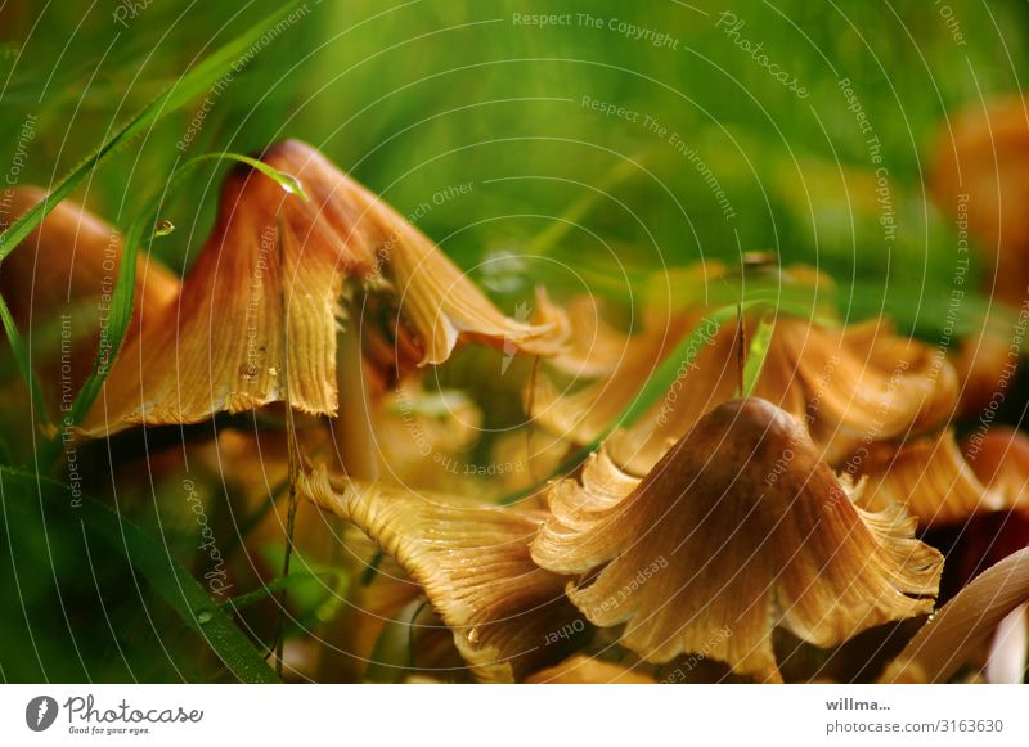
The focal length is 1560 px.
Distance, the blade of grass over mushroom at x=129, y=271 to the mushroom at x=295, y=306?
approx. 0.6 inches
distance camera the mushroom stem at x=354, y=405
approx. 5.6 inches
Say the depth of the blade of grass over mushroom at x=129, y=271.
approx. 5.6 inches
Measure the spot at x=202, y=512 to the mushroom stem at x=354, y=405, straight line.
approx. 0.7 inches
